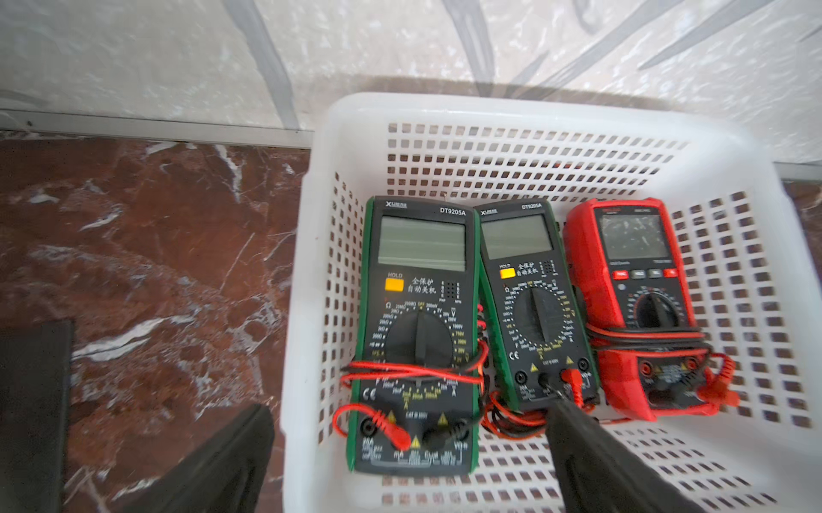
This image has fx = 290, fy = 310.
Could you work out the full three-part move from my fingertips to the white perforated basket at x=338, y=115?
Left 49 millimeters; up 79 millimeters; forward 157 millimeters
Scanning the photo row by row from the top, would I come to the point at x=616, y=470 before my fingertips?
No
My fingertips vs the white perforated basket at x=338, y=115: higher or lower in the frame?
Lower
